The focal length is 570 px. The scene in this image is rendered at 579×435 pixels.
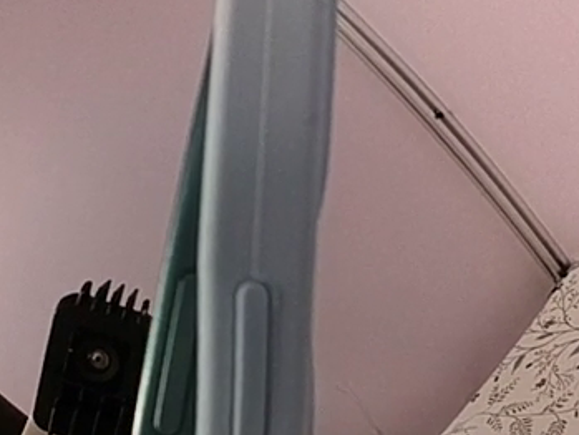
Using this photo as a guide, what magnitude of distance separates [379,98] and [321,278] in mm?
256

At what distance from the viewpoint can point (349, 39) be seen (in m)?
0.747

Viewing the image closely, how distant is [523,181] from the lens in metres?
0.728

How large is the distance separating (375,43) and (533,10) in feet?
0.884

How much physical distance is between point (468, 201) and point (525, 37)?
0.928 ft

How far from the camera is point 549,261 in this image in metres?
0.770

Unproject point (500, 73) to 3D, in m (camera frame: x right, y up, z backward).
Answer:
(0.244, 0.170, -0.616)

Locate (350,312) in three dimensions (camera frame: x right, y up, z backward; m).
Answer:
(0.079, -0.121, -0.715)

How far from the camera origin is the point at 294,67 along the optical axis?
0.053 meters

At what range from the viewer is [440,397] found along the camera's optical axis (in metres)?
0.731

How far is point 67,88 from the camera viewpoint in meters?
0.664

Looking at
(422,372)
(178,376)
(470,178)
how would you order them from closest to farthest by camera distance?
(178,376)
(422,372)
(470,178)

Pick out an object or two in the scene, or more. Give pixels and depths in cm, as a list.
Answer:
- pale blue case (256, 299): 5.0 cm

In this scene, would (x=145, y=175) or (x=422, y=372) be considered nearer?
(x=145, y=175)

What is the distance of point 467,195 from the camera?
0.772m

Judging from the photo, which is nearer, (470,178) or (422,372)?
(422,372)

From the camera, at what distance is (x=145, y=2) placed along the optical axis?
2.291 ft

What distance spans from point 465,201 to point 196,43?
42.1 centimetres
